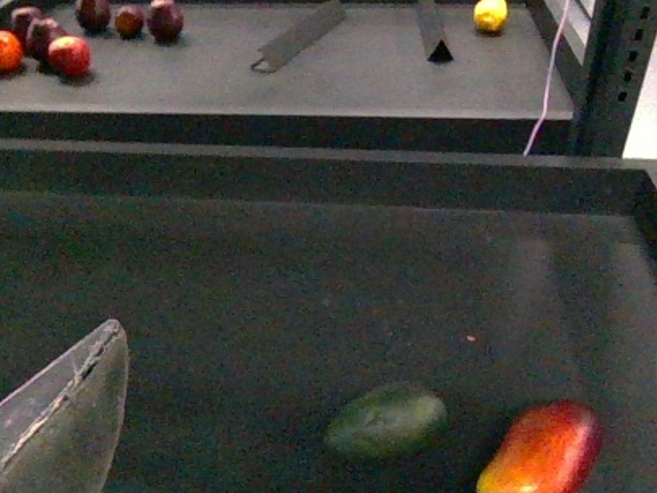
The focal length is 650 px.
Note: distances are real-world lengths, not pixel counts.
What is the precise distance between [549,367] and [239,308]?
31.1 cm

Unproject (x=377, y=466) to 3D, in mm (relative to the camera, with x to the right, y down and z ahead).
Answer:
(39, 176, 528)

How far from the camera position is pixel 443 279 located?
71.0cm

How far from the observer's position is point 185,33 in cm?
135.0

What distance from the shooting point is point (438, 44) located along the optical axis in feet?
3.929

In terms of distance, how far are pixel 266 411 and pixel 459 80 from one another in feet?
2.470

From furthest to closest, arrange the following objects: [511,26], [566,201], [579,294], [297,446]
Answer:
1. [511,26]
2. [566,201]
3. [579,294]
4. [297,446]

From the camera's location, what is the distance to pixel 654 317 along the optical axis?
2.159 ft

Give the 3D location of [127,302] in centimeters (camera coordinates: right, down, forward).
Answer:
(-21.2, 5.9, 69.2)

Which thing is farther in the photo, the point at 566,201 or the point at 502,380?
the point at 566,201

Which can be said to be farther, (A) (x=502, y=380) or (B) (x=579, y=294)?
(B) (x=579, y=294)

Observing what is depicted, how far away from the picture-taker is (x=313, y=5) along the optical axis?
1.474 meters

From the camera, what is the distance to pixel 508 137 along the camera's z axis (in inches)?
34.05

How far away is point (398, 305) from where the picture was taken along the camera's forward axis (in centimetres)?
67.8

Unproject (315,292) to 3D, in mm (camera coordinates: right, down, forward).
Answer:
(-13, 49, 697)

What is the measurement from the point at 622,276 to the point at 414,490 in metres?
0.360

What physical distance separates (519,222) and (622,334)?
0.654ft

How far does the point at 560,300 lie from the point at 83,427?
0.658 metres

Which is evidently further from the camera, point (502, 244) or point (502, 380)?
point (502, 244)

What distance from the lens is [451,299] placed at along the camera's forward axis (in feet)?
2.252

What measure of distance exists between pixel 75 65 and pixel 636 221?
979 mm

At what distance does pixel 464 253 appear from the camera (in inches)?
29.33

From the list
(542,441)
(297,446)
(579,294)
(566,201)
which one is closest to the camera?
(542,441)
